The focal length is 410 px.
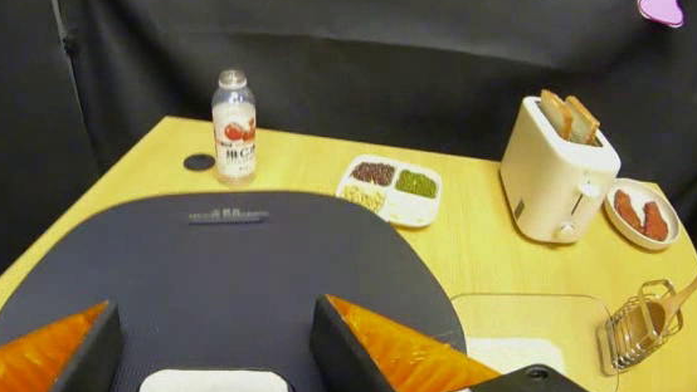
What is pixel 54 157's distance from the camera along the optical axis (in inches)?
29.99

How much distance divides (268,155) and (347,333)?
512 mm

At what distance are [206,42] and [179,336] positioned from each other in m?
0.635

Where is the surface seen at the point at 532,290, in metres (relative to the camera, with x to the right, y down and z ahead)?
(0.224, 0.129, 0.428)

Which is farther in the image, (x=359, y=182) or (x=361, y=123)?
(x=361, y=123)

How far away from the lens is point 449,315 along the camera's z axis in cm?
17.6

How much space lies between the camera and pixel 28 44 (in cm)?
57.9

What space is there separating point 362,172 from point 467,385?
49.6cm

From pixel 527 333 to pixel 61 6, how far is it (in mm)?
1051

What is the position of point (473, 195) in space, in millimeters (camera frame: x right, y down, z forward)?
(186, 3, 573)

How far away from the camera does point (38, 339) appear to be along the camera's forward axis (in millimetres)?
97

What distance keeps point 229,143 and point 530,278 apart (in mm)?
426

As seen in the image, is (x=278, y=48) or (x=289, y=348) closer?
(x=289, y=348)

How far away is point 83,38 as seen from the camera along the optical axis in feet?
2.177

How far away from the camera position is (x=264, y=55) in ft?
2.123

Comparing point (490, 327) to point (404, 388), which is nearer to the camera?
point (404, 388)

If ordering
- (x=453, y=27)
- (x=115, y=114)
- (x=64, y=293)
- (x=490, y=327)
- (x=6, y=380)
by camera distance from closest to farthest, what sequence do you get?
(x=6, y=380)
(x=64, y=293)
(x=490, y=327)
(x=453, y=27)
(x=115, y=114)

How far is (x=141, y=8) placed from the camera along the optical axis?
0.588m

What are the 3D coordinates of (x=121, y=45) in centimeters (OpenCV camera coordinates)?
(-43.8, -33.9, 65.0)

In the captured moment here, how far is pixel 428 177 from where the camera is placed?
23.04 inches

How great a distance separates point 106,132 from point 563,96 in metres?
1.021

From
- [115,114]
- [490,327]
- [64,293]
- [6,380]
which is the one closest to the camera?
[6,380]

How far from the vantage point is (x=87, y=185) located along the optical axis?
2.920ft
